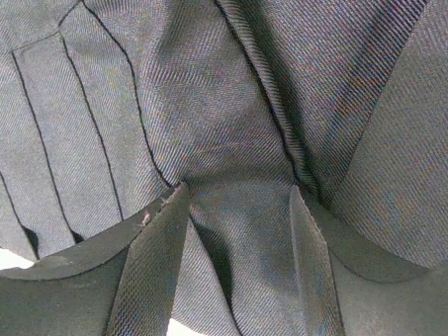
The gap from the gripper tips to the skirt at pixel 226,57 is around 5.1cm.
